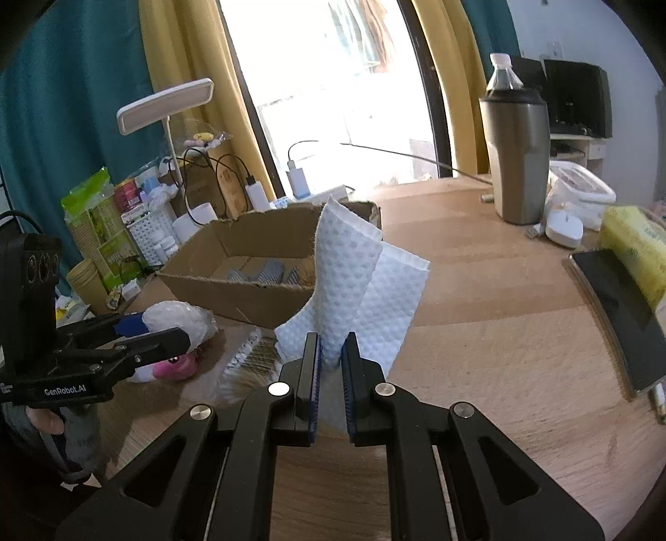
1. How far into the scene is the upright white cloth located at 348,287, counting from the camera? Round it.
approximately 10cm
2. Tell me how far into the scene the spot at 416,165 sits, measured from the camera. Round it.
approximately 173cm
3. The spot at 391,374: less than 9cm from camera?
no
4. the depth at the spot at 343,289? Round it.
approximately 10cm
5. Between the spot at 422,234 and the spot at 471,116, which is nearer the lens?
the spot at 422,234
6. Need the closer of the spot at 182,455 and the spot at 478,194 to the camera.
the spot at 182,455
